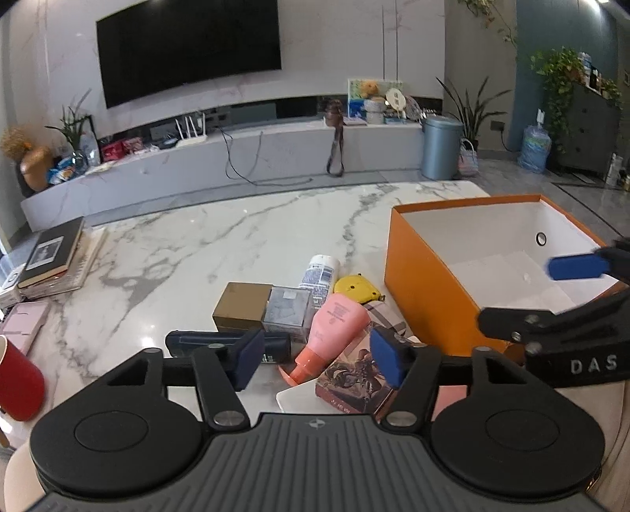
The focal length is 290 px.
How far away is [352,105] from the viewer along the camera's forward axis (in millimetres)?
1763

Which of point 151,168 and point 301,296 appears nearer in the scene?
point 301,296

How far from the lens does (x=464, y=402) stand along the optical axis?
6.1 cm

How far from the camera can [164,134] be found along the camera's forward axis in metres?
1.654

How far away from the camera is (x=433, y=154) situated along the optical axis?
5.343 ft

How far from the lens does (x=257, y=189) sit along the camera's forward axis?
1663 millimetres

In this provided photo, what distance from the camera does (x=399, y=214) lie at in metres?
0.314

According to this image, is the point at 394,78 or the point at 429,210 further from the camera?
the point at 394,78

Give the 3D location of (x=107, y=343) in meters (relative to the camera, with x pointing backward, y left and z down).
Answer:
(-0.319, 0.286, 0.110)

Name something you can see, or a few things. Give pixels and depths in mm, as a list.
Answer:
- wall television (189, 47): 1288 mm

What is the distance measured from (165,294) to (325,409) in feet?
0.976

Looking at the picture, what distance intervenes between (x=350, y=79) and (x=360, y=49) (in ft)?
0.762

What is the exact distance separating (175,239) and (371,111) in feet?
5.356

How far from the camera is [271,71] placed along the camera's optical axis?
1.553m

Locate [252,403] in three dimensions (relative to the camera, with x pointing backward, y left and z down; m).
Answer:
(-0.265, 0.063, 0.140)

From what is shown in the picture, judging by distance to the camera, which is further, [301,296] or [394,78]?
[394,78]

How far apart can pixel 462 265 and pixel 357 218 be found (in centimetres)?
21.5

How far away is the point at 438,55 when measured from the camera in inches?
62.27
